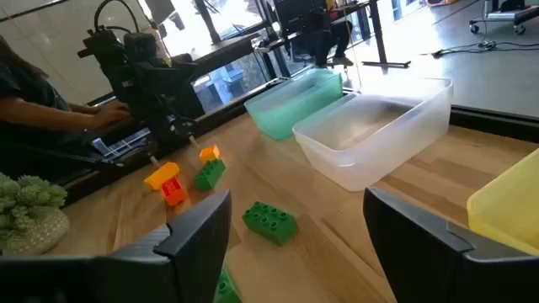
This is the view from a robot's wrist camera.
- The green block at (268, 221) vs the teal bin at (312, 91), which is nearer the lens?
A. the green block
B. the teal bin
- A
